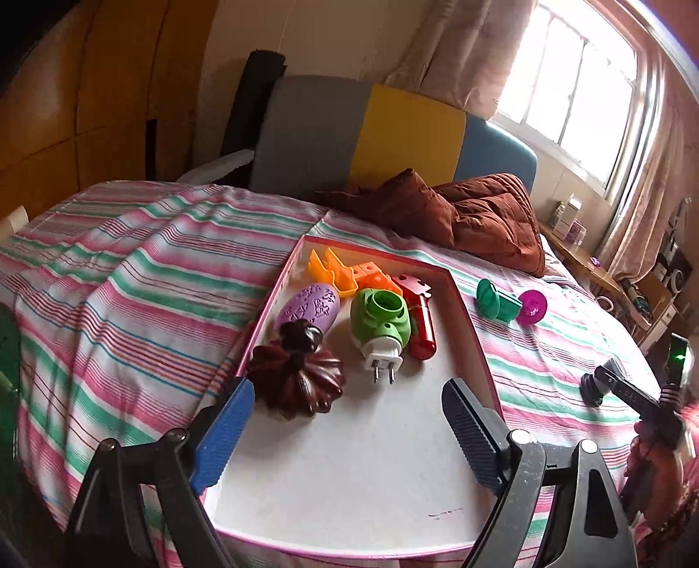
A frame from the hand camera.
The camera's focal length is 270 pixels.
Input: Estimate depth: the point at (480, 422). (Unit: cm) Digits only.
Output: 8
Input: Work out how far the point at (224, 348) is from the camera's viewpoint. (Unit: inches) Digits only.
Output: 8
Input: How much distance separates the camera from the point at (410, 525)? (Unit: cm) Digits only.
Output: 12
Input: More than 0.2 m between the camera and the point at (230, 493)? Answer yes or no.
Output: no
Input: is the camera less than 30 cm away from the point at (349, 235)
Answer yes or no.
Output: no
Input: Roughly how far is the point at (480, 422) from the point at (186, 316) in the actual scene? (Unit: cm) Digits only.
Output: 25
